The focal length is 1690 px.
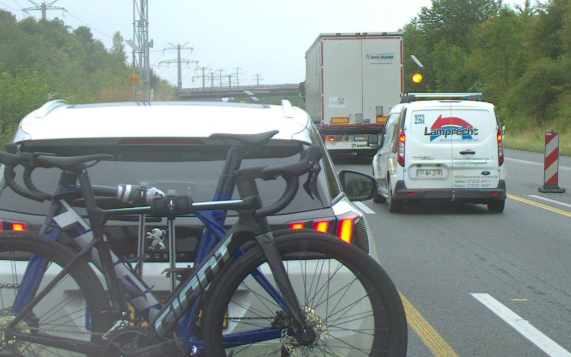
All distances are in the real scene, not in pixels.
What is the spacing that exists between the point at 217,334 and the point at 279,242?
51 centimetres

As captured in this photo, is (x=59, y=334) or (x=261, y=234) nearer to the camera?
(x=261, y=234)

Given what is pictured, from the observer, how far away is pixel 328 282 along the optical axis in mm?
6265

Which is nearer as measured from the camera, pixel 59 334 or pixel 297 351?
pixel 297 351

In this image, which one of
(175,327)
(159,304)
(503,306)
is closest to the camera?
(175,327)

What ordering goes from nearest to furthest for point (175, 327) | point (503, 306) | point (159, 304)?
1. point (175, 327)
2. point (159, 304)
3. point (503, 306)

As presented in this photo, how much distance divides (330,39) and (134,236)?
151ft

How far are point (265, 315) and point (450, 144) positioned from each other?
1951cm

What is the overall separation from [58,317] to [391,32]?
4585 centimetres

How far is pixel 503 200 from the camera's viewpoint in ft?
84.3

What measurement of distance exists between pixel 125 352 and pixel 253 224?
1.96 feet

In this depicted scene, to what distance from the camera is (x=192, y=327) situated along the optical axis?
5690 millimetres

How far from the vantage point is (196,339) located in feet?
19.1

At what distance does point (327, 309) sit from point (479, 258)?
40.1 feet

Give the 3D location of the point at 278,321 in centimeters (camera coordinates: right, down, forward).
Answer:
(-3, 52, 624)

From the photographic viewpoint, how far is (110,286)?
20.0ft

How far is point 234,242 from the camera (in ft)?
19.0

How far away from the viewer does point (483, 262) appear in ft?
57.8

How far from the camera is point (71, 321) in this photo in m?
6.20

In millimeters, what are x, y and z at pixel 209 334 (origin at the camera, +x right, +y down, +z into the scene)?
(-263, 535, 5872)

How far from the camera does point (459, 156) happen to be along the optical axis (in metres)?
25.5

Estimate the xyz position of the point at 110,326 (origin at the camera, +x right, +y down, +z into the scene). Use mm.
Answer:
(-602, 506, 5797)

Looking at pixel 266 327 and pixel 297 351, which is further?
pixel 266 327
